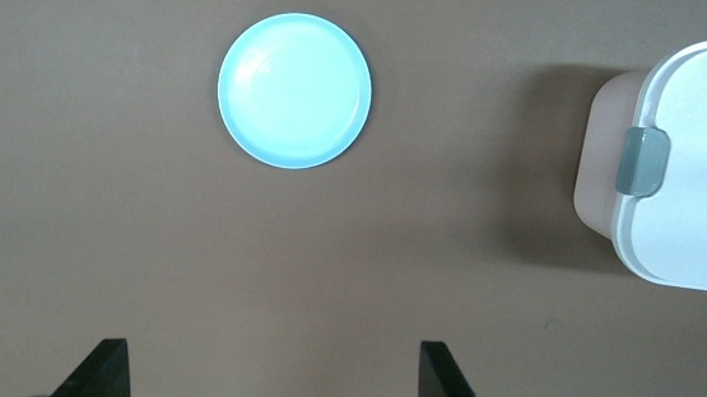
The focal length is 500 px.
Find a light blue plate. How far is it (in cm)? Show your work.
Pixel: (293, 78)
Opposite edges: (294, 14), (294, 168)
Size in pixels = 168 - 14 = 154 px
True size ~ 18.5 cm
Depth = focal length * true size / size in pixels = 500 * 18.5 / 154 = 60.1 cm
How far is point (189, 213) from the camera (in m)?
0.644
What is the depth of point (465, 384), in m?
0.121
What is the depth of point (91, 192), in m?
0.643
